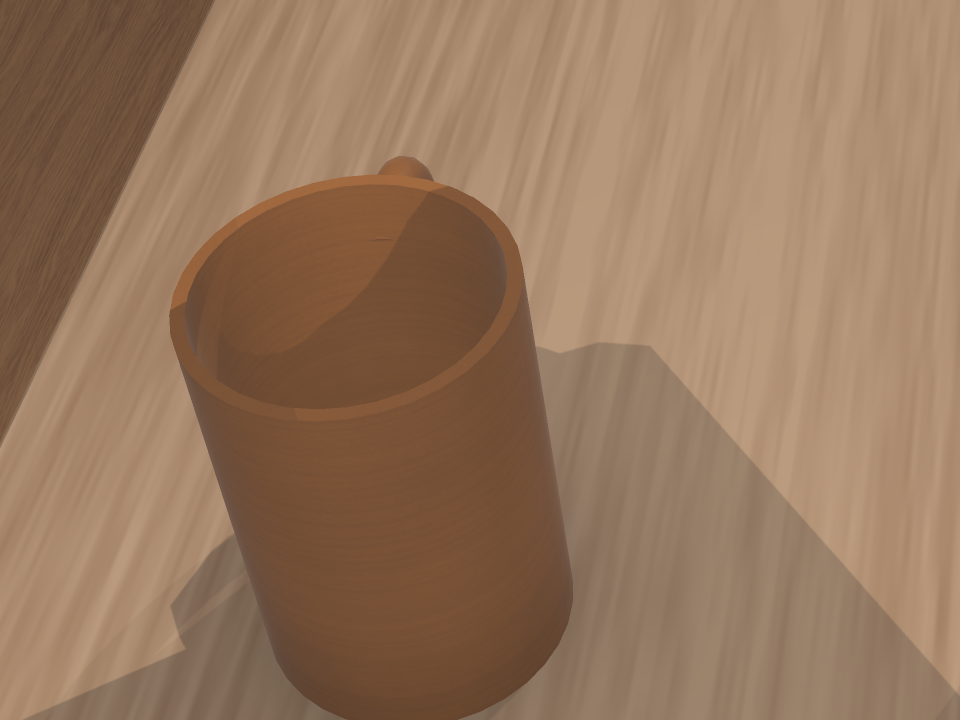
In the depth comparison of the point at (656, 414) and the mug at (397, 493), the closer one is the mug at (397, 493).
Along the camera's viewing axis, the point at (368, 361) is 46 cm out.
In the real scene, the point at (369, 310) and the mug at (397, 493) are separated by 7 cm, point to point.
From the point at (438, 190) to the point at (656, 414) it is 10 cm.
